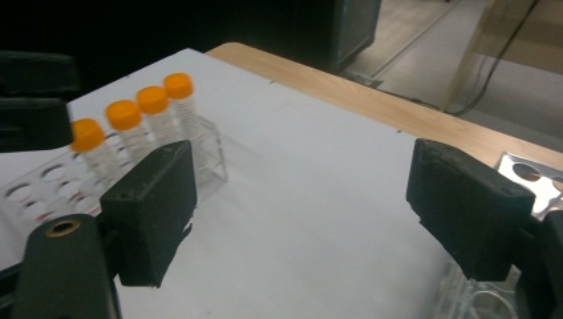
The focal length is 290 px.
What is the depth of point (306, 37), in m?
1.445
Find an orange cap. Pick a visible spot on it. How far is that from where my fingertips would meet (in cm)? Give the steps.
Where the fingertips would meet: at (304, 176), depth: about 11.2 cm
Orange cap: at (88, 136), depth: about 17.2 cm
Forward = object depth - fingertip depth = 17.2 - 11.2 = 6.0 cm
Right of the fingertips: about -12.5 cm
Down from the fingertips: about -2.0 cm
Total distance = sqrt(forward^2 + right^2 + down^2) = sqrt(6.0^2 + (-12.5)^2 + (-2.0)^2) = 14.0 cm
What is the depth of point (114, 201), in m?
0.065
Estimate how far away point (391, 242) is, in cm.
24.9
